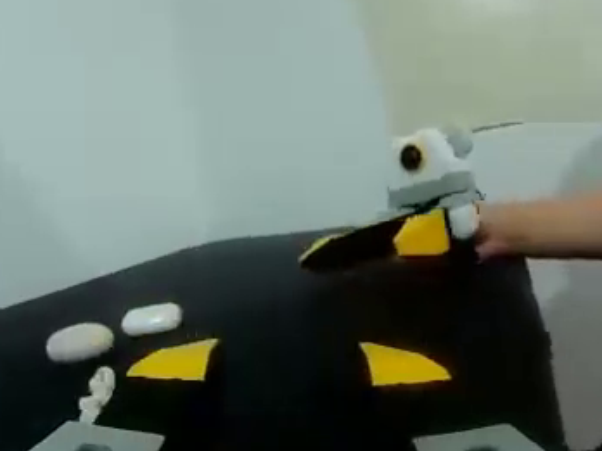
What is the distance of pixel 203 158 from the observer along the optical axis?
93.5cm

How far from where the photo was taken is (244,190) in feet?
2.977

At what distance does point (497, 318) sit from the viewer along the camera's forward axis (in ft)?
0.719

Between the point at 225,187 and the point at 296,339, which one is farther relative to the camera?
the point at 225,187

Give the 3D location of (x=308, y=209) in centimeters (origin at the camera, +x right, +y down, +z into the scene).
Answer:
(1.8, -3.6, 85.2)

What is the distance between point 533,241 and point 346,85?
0.574m

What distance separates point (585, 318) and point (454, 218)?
687 mm

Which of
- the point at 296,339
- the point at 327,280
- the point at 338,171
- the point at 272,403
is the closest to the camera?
the point at 272,403

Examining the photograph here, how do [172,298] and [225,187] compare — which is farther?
[225,187]

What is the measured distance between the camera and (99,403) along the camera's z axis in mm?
171

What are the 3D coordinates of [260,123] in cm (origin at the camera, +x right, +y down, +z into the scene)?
(-9.8, -24.4, 85.3)

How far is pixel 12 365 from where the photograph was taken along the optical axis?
0.238 meters

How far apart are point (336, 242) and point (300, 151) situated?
1.968 ft

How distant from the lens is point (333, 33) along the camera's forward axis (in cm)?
73.8

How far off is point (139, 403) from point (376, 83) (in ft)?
2.512

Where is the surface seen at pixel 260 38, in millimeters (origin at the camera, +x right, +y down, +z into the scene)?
(-98, -452, 806)

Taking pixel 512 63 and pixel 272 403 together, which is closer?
pixel 272 403

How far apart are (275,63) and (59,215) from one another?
0.589 metres

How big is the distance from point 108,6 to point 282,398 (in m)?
0.891

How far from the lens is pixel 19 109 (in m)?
0.498

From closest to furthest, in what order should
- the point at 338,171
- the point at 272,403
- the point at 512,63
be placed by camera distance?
1. the point at 272,403
2. the point at 512,63
3. the point at 338,171

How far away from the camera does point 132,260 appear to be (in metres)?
0.742

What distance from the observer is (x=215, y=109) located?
2.927 ft
